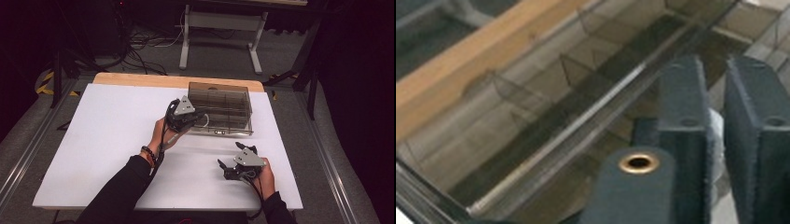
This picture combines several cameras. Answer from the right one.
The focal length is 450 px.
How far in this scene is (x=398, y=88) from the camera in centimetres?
23.4

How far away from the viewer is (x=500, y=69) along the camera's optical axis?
0.27 metres

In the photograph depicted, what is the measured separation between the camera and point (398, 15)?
201.6 centimetres

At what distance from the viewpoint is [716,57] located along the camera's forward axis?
0.603ft

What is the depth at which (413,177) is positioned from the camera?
148mm

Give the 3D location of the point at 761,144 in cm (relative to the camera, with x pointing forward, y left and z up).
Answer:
(7.6, -3.0, -0.6)

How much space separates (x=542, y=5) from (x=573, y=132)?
0.476ft

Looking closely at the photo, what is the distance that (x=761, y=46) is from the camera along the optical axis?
209 mm

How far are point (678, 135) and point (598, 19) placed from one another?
21.3 centimetres

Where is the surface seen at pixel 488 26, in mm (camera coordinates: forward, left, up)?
(256, 54, 46)

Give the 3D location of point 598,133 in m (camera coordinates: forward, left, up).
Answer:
(0.146, -0.002, -0.007)

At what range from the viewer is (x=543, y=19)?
0.28 metres

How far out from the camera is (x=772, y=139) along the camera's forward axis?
0.246 ft

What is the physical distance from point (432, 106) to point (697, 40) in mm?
143

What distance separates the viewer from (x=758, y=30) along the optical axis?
0.662 feet
